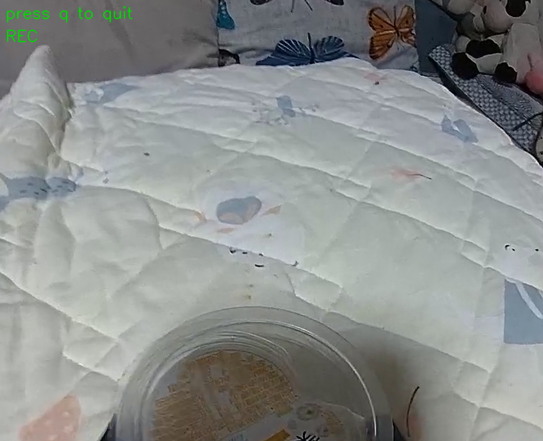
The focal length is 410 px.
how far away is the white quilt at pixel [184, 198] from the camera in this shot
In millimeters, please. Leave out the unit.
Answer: 201
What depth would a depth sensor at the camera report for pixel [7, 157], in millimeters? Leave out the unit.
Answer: 197
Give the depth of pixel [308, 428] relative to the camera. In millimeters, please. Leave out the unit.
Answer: 90
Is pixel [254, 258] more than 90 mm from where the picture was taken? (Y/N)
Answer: Y.
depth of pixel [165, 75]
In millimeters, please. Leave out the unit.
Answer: 333
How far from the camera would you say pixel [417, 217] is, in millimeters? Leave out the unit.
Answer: 211
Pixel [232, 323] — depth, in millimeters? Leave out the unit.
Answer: 108
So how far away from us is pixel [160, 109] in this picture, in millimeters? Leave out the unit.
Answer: 279
